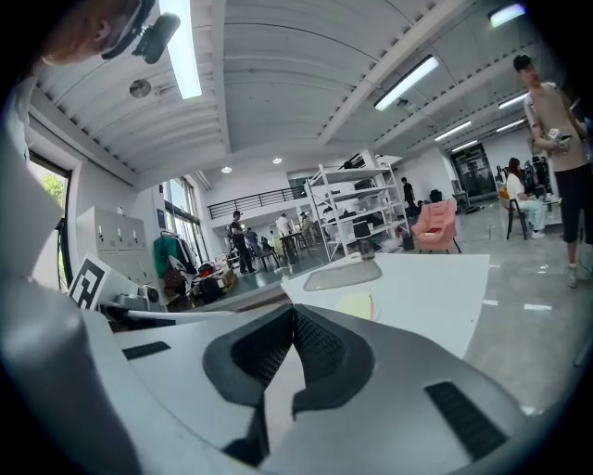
Q1. Work out how far the bread at pixel (357, 306) is from the camera's viewpoint. Use metres.
A1. 0.34

Q2. The spot at pixel (307, 297) and the spot at pixel (258, 280): how much farther off is the second one in metres?
A2. 2.31

Q3. In this picture, how far from the camera is the spot at pixel (192, 139) in metres?
A3. 1.68

